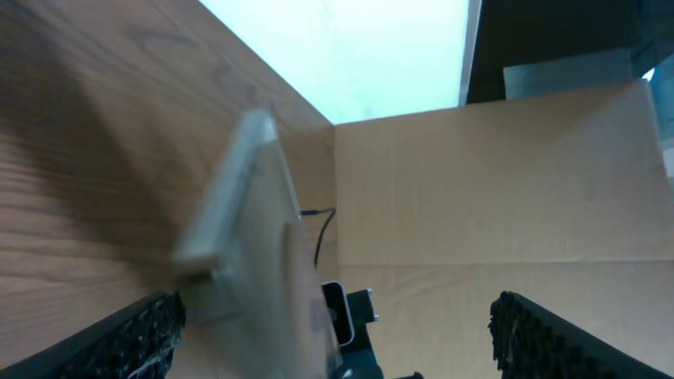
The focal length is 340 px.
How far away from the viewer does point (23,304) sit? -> Around 24.5cm
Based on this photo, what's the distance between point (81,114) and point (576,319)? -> Around 95.8cm
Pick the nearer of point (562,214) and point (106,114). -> Point (106,114)
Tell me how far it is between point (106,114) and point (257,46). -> Around 33.2cm
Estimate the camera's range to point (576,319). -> Around 76.1cm
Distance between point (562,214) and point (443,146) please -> Around 31.8cm
